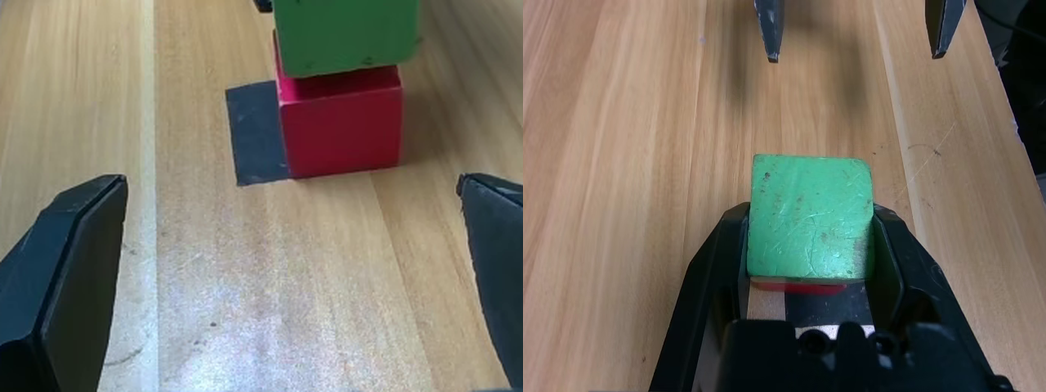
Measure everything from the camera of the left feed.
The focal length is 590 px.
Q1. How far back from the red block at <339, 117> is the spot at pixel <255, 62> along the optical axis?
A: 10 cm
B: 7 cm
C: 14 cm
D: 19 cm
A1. B

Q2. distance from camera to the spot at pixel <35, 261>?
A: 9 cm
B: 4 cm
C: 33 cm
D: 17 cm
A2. A

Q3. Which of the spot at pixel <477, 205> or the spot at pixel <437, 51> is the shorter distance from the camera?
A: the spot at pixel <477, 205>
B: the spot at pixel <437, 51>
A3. A

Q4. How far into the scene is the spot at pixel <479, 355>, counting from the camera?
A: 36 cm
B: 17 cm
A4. B

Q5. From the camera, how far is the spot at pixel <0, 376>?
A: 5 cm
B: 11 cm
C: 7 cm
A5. C

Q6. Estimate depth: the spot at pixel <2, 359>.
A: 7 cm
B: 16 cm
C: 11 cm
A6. A

